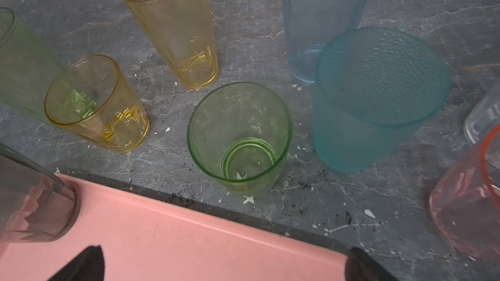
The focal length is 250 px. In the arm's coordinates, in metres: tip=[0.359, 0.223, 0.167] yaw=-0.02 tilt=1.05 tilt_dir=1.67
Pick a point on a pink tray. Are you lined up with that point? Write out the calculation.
Pink tray: pixel (201, 274)
Spot straight below the gripper: (255, 273)
Offset right in the picture: about -0.050 m
Offset up in the picture: about -0.001 m
Picture right, in the arm's axes = (cos(yaw), sin(yaw)) = (cos(-0.02), sin(-0.02)) = (1.000, -0.020)
Picture up, in the arm's axes = (-sin(yaw), cos(yaw)) = (0.020, 1.000)
Move = offset right * picture right + offset up * picture up = -0.050 * (1.000, -0.020) + (-0.001) * (0.020, 1.000) = (-0.050, 0.000) m
New position = tip + move = (0.359, 0.223) + (-0.050, 0.000) = (0.309, 0.223) m
Distance to move = sqrt((-0.050)^2 + 0.000^2) = 0.050 m
Lined up (within 0.02 m)? 0.050 >= 0.02, so no
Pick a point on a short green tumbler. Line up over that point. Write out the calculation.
Short green tumbler: pixel (255, 152)
Spot straight below the gripper: (255, 273)
Offset right in the picture: about 0.008 m
Offset up in the picture: about 0.108 m
Picture right, in the arm's axes = (cos(yaw), sin(yaw)) = (cos(-0.02), sin(-0.02)) = (1.000, -0.020)
Picture up, in the arm's axes = (-sin(yaw), cos(yaw)) = (0.020, 1.000)
Move = offset right * picture right + offset up * picture up = 0.008 * (1.000, -0.020) + 0.108 * (0.020, 1.000) = (0.010, 0.108) m
New position = tip + move = (0.359, 0.223) + (0.010, 0.108) = (0.369, 0.331) m
Distance to move = sqrt(0.010^2 + 0.108^2) = 0.108 m
Lined up to begin with (within 0.02 m)? 0.108 >= 0.02, so no
